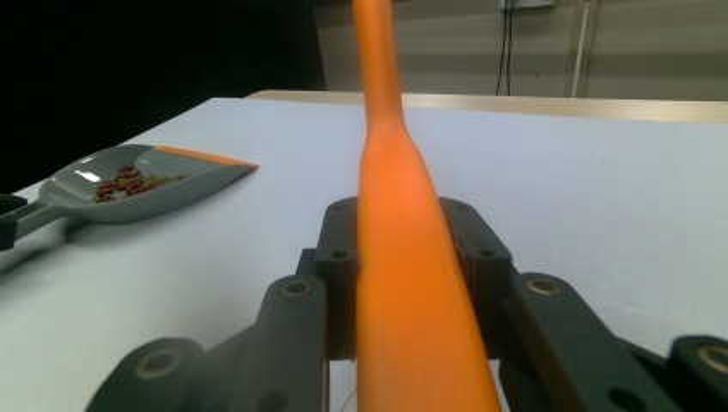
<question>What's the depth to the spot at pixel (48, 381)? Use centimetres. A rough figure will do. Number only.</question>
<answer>20</answer>
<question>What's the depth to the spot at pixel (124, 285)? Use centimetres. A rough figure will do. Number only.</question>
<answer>25</answer>
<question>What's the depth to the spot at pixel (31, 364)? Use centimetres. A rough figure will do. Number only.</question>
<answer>21</answer>
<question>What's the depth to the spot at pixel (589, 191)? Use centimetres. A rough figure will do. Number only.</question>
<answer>25</answer>
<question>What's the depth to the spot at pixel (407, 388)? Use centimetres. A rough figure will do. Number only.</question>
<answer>6</answer>
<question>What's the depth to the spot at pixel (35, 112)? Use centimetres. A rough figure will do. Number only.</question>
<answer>80</answer>
